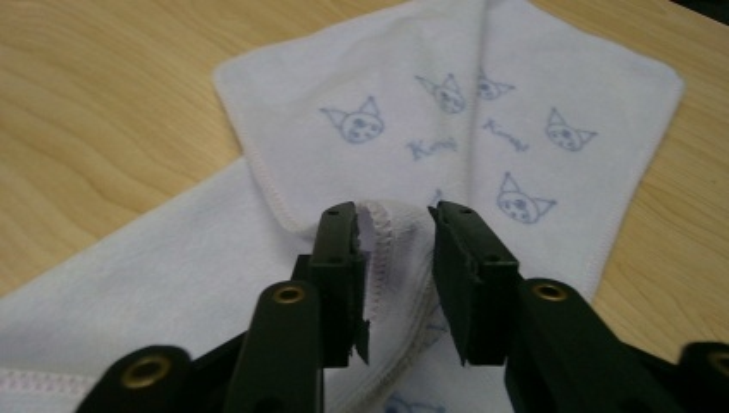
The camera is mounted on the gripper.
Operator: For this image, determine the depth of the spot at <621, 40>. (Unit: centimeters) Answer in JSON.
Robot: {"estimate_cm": 26.0}
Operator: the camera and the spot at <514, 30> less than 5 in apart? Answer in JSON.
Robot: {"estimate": false}
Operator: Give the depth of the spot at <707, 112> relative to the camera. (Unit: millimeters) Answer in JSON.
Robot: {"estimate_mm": 232}
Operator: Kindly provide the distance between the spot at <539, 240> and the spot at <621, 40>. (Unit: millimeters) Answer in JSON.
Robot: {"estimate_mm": 184}
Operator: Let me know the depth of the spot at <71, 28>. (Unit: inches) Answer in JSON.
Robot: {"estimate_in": 8.7}
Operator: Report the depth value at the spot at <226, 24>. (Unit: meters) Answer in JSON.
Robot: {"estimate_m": 0.234}
